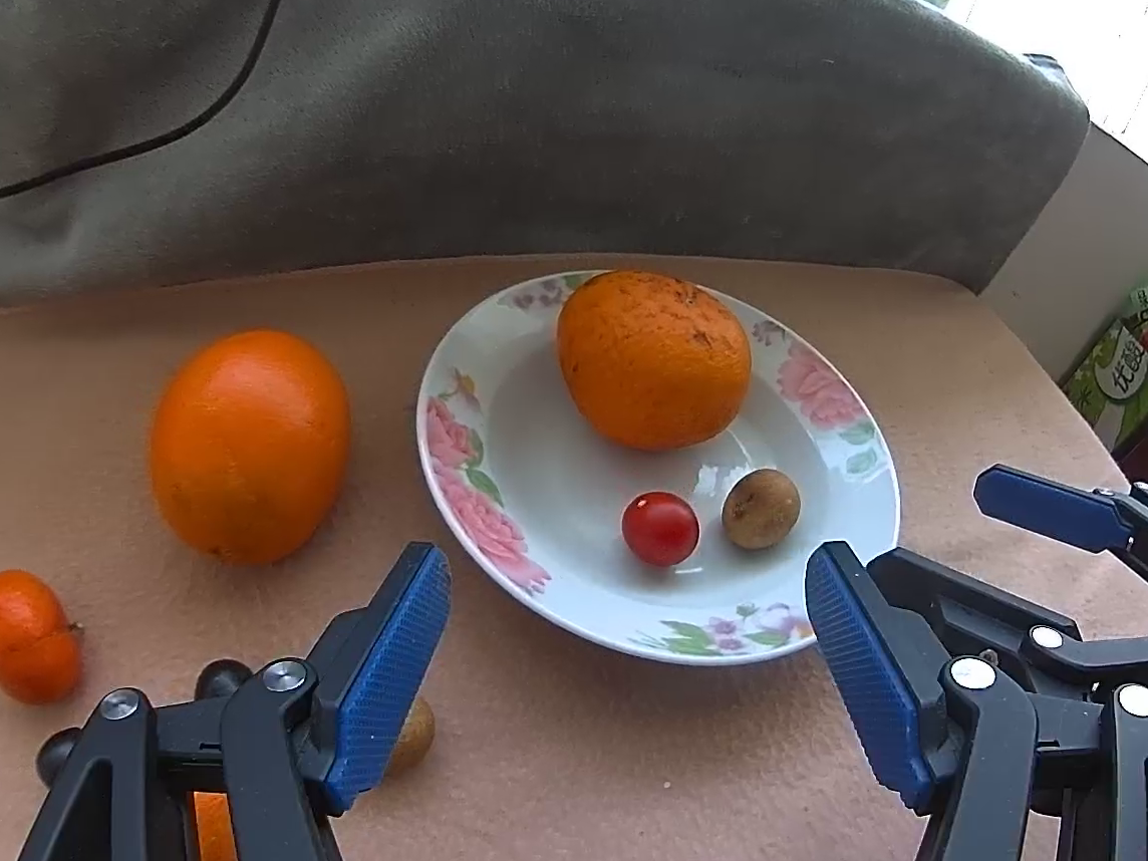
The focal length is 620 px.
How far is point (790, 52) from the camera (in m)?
0.246
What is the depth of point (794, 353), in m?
0.270
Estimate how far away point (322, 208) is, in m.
0.218
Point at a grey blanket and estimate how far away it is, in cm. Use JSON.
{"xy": [503, 54], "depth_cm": 20.1}
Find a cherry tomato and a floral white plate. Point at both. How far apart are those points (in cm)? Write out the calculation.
Cherry tomato: at (659, 521), depth ≈ 19.2 cm
Floral white plate: at (531, 490), depth ≈ 20.6 cm
Gap in the image plane ≈ 4.3 cm
Depth gap = 20.6 - 19.2 = 1.4 cm
Distance = √(gap in the image plane² + depth gap²) = √(4.3² + 1.4²) = 4.5 cm
